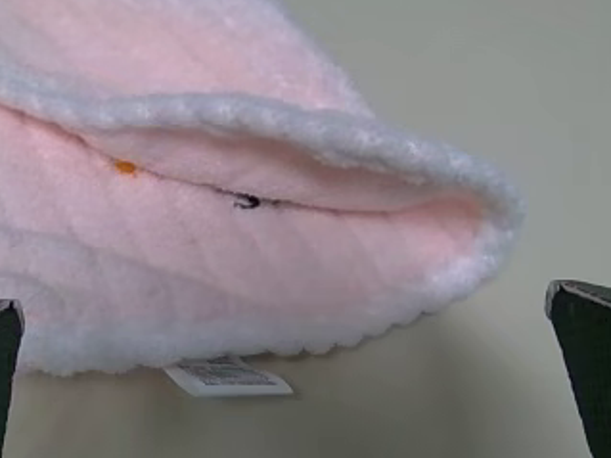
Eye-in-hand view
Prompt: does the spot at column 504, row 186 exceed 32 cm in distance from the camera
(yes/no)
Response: no

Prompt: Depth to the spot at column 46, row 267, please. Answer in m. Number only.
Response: 0.157

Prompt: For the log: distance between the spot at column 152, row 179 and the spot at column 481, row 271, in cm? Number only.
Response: 8.3

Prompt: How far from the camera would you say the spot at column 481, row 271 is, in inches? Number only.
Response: 7.5

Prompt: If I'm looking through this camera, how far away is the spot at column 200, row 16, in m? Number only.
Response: 0.197

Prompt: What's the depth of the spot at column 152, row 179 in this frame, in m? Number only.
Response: 0.183

